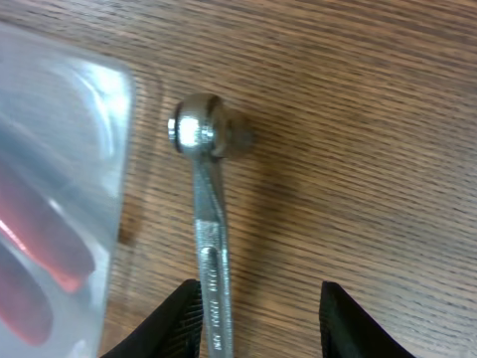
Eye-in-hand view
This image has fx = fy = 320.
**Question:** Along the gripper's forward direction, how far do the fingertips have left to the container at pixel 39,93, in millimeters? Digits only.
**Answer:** 48

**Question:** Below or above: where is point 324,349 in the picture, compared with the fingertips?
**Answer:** below

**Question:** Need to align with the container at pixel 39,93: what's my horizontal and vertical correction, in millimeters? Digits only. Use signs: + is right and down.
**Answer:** -82, -50

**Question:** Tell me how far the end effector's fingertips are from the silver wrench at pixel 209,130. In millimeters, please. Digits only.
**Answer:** 51

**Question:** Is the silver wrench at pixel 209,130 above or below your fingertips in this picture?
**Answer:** above

